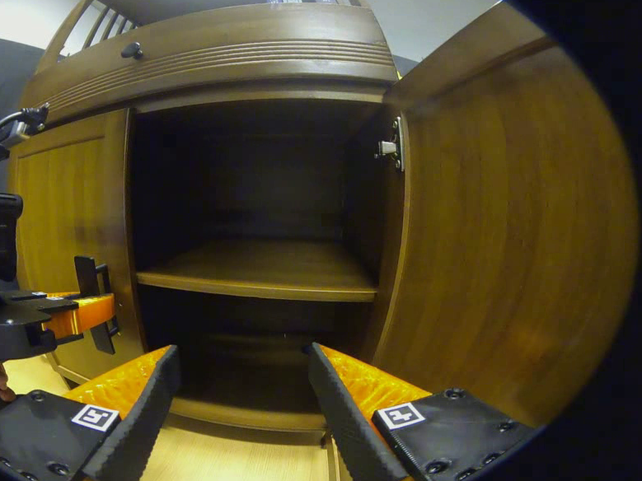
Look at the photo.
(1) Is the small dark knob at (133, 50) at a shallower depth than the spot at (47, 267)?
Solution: yep
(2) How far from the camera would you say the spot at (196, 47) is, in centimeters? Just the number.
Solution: 18.6
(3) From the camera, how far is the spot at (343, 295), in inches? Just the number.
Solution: 10.4
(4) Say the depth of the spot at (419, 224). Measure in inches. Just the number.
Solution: 7.9
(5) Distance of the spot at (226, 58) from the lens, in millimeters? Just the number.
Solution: 193
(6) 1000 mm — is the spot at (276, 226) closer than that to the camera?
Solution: yep
